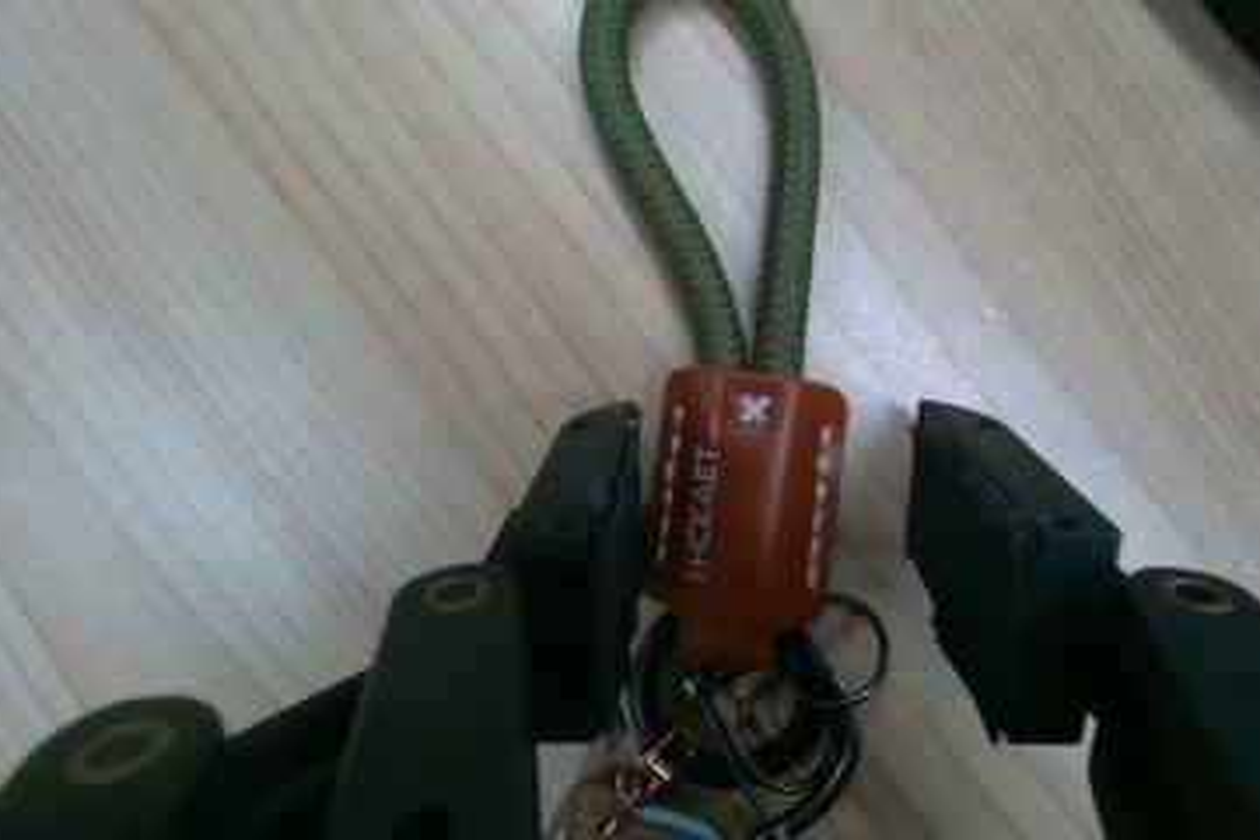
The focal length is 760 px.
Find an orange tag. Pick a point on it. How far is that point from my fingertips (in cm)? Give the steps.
Where the fingertips would meet: pixel (773, 463), depth ≈ 11.2 cm
Orange tag: pixel (747, 467), depth ≈ 9.9 cm
Ahead = object depth − fingertip depth = 9.9 − 11.2 = -1.3 cm
Right of the fingertips ≈ -0.4 cm
Down from the fingertips ≈ 0.0 cm
Total distance = √(ahead² + right² + down²) = √((-1.3)² + (-0.4)² + 0.0²) = 1.4 cm
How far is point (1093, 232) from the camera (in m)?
0.112
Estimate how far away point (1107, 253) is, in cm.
11.2
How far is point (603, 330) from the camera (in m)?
0.112
